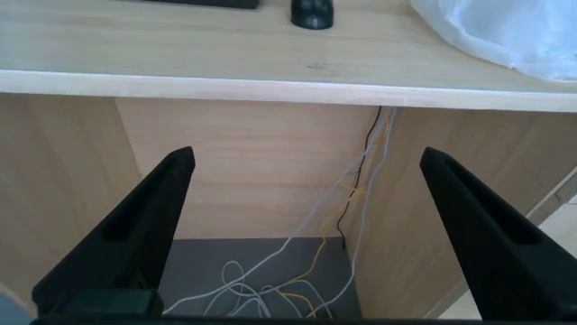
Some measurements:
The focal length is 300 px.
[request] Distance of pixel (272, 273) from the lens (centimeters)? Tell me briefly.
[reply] Looking through the camera, pixel (272, 273) is about 110.8 cm away.
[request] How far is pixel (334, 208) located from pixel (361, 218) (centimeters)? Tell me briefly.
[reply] Pixel (334, 208) and pixel (361, 218) are 10.9 cm apart.
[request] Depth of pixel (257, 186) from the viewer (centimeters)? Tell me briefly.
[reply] The depth of pixel (257, 186) is 101.2 cm.
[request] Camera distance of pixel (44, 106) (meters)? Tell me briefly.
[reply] In camera coordinates, pixel (44, 106) has a depth of 0.524 m.
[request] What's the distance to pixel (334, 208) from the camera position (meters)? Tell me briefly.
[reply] Pixel (334, 208) sits 1.102 m from the camera.
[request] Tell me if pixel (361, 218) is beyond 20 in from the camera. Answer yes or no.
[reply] Yes
